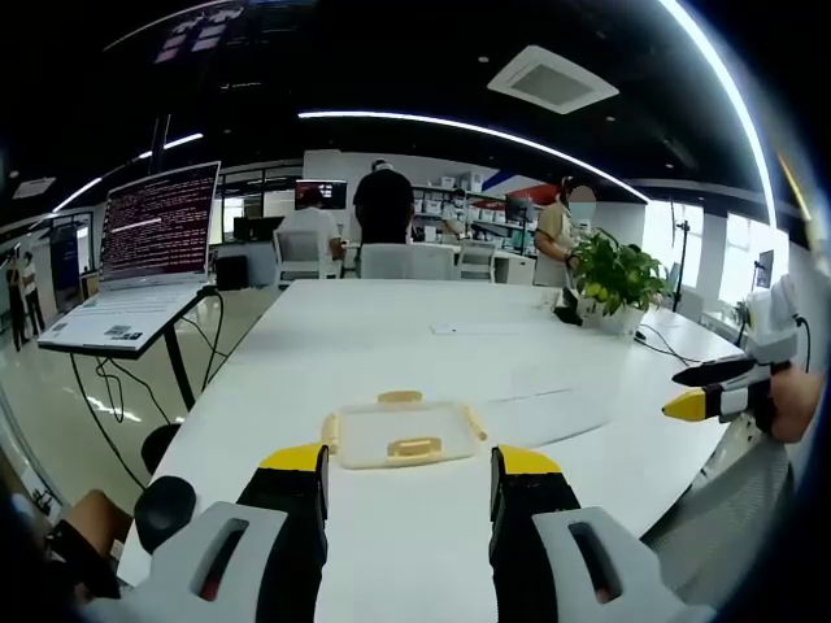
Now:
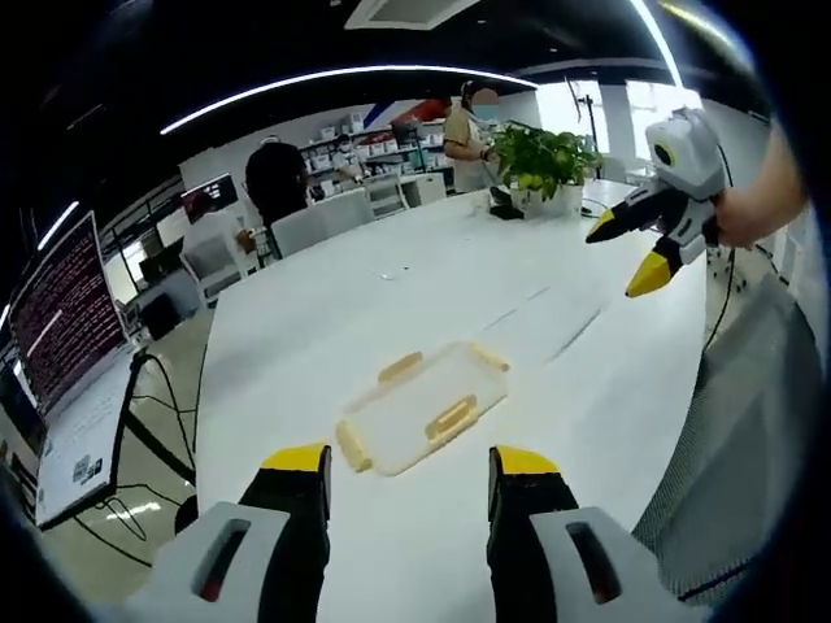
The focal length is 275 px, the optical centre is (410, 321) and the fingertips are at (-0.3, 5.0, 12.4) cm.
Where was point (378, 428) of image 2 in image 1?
[357, 432]
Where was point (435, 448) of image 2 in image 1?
[393, 466]
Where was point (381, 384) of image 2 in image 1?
[377, 403]
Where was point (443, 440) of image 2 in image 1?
[401, 463]
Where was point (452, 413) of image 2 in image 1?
[414, 444]
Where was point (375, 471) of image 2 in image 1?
[336, 459]
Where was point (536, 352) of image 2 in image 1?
[522, 436]
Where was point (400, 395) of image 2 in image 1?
[387, 417]
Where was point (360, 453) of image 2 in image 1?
[332, 439]
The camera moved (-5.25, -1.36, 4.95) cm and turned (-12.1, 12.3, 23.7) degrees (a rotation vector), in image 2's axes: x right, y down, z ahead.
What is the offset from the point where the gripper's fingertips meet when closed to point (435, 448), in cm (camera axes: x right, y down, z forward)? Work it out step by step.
Match in image 1: (393, 466)
Lens distortion: small
Corrected for the turn = (393, 466) rotated by (12.1, -12.3, -23.7) degrees = (383, 408)
Disparity in x = 383 - 435 = -52 px
Pixels from centre = 383 - 410 = -27 px
Depth = (focal length * move right - pixels from centre * move ahead) / disparity = (275 * (-5.25) - (-27) * 4.95) / (-52) = (-1443.75 - (-133.65)) / (-52) = -1310.1 / (-52) = 25.2 cm
Right of the camera ~ 2.5 cm
Down from the camera ~ 12.6 cm
Offset = (right, down, depth) - fingertips = (2.5, 12.6, 25.2) - (-0.3, 5.0, 12.4) = (2.8, 7.6, 12.8) cm
If I closed now, would that point be between the fingertips? no
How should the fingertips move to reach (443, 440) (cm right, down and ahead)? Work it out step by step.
Match in image 1: (401, 463)
Lens distortion: small
Corrected for the turn = (401, 463) rotated by (12.1, -12.3, -23.7) degrees = (388, 402)
Disparity in x = 388 - 443 = -55 px
Pixels from centre = 388 - 410 = -22 px
Depth = (focal length * move right - pixels from centre * move ahead) / disparity = (275 * (-5.25) - (-22) * 4.95) / (-55) = (-1443.75 - (-108.9)) / (-55) = -1334.85 / (-55) = 24.3 cm
Right of the camera ~ 3.1 cm
Down from the camera ~ 11.2 cm
Offset = (right, down, depth) - fingertips = (3.1, 11.2, 24.3) - (-0.3, 5.0, 12.4) = (3.4, 6.2, 11.9) cm
If I closed now, would that point be between the fingertips? no
